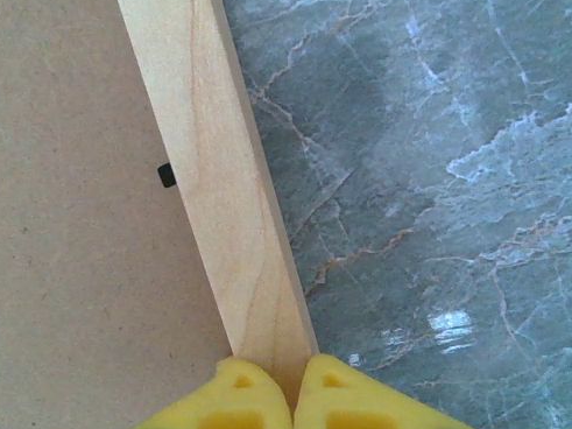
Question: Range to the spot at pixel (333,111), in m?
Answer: Depth: 0.092 m.

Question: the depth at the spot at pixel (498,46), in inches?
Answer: About 3.4 in.

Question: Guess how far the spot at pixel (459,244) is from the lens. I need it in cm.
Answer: Around 9.7 cm.

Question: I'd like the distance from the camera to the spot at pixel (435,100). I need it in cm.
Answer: Somewhere near 9.0 cm.

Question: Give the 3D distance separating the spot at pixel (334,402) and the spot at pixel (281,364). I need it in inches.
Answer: roughly 0.8 in

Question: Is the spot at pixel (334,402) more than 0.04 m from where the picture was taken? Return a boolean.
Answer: True

